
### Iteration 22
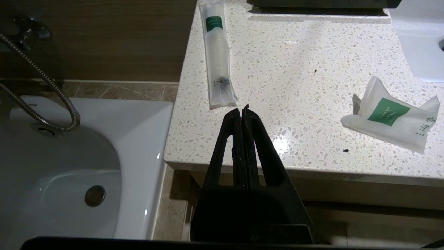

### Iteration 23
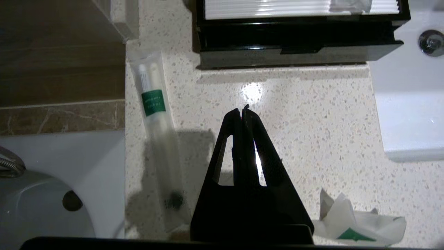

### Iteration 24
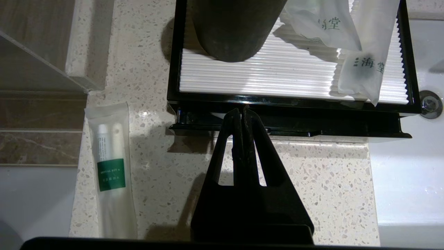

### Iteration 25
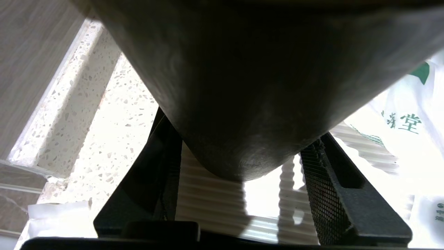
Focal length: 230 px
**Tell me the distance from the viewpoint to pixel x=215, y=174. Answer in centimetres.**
12.1

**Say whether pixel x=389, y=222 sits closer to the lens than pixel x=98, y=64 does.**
yes

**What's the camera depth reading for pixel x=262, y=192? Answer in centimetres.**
12.0

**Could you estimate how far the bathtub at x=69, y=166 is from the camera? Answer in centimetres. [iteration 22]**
88.6

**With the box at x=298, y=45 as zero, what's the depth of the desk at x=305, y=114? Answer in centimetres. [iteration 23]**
4.2

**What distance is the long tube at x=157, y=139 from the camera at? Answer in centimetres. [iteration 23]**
25.9

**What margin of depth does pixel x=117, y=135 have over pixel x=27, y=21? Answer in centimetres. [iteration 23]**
27.0

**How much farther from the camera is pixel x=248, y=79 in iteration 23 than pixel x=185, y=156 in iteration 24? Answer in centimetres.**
4.8

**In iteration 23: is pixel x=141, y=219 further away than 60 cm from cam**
no

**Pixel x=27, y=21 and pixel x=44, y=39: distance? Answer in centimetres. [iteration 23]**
3.9

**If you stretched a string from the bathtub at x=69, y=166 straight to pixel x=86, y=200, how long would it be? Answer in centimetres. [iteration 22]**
15.2

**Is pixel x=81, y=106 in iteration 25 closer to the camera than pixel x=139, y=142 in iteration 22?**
yes

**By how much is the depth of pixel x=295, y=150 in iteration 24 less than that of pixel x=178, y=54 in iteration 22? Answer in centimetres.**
29.3

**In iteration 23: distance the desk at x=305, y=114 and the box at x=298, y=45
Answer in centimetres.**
8.5

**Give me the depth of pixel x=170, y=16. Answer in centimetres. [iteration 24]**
27.0

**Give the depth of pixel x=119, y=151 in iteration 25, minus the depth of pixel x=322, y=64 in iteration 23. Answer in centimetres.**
-8.7

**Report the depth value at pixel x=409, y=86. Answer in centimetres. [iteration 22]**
28.7

